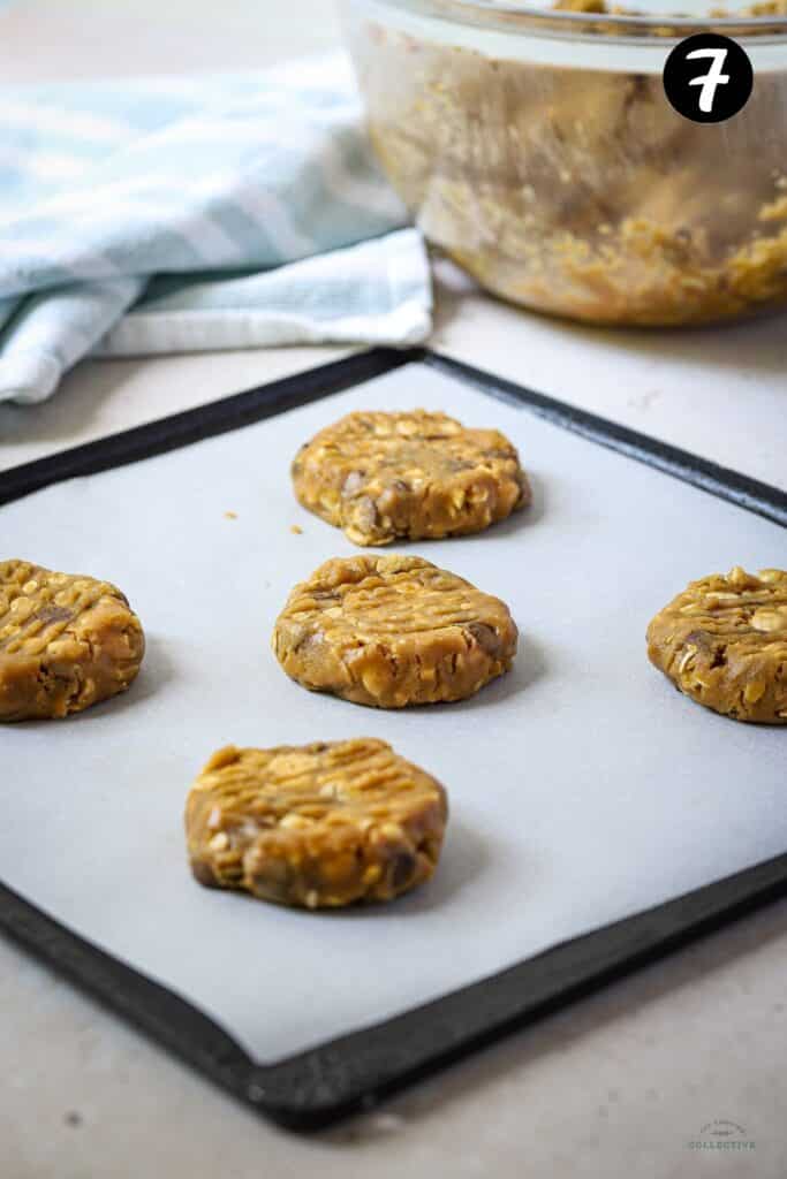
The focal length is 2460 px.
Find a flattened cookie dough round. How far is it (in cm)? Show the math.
Location: (315, 822)
Edge pixels: (186, 822), (445, 824)
Size in the image = √((445 - 186)² + (824 - 822)²) = 259 px
Physical size ≈ 7.3 cm
Distance from the camera = focal length · physical size / size in the image = 2460 · 7.3 / 259 = 69.3 cm
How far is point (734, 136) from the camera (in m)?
0.924
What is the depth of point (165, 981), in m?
0.666
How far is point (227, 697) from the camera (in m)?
0.783
